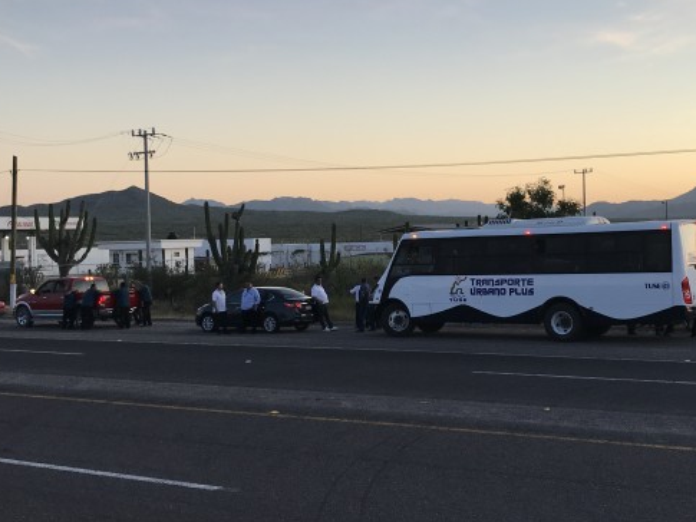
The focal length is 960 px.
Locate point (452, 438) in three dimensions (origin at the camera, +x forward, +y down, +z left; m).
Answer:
(10.59, 1.96, -1.16)

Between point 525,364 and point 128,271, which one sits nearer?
point 525,364

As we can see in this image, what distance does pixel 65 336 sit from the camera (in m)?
30.0

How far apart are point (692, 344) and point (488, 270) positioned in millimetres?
5714

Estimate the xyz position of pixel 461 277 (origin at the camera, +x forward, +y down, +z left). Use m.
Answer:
(25.43, 0.45, -3.03)

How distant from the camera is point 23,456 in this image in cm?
1045

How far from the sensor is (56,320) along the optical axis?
1410 inches

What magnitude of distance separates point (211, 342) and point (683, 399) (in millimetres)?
15252

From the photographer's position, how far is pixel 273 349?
22598 mm

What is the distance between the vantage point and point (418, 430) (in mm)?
11098

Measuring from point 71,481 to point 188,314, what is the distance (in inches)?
1289

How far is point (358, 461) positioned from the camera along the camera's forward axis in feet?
31.3

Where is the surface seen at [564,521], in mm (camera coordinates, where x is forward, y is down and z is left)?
(7081, 1946, -1617)

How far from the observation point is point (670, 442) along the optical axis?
9.84 meters

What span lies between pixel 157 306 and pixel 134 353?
24.4 m

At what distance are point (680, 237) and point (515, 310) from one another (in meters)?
4.66

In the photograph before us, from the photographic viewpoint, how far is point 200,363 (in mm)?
19540

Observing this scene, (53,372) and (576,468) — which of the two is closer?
(576,468)

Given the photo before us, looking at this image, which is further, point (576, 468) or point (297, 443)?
point (297, 443)

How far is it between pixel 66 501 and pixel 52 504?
122 millimetres

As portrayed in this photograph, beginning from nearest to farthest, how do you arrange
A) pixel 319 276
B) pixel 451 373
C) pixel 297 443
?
pixel 297 443, pixel 451 373, pixel 319 276

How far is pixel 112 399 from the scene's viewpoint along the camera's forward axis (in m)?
14.6

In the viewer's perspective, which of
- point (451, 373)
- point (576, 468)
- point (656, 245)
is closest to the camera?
point (576, 468)
